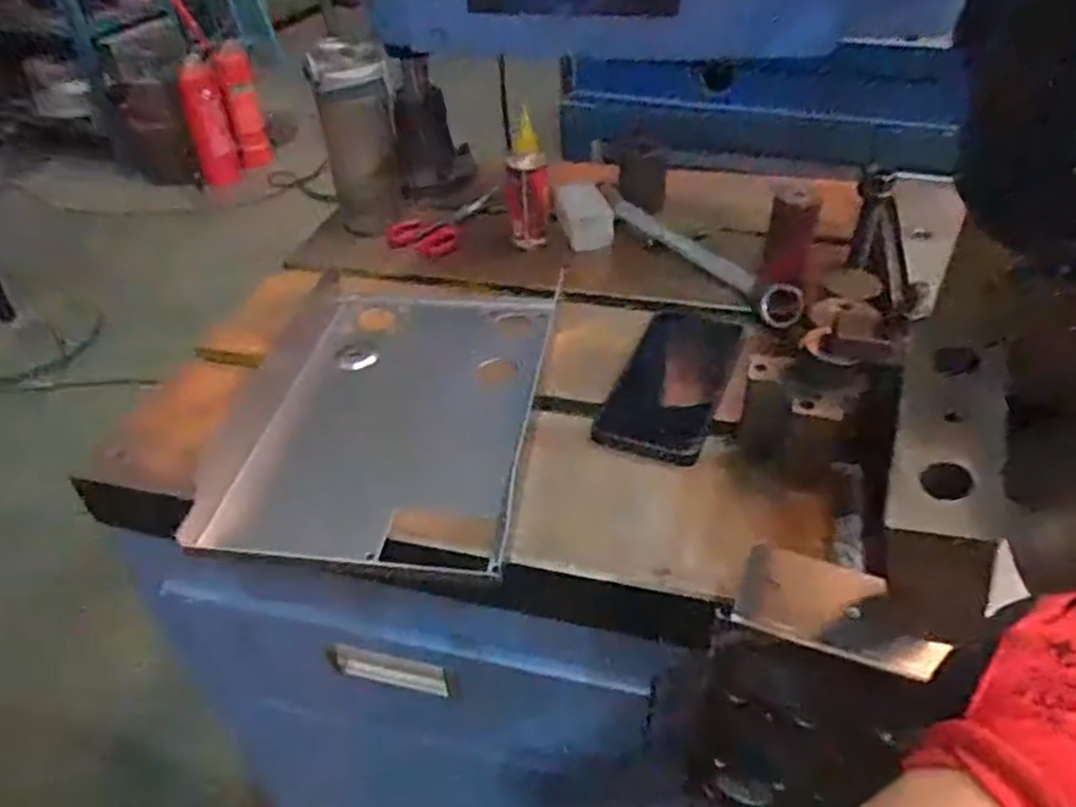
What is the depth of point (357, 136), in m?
0.767
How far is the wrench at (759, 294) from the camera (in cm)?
72.2
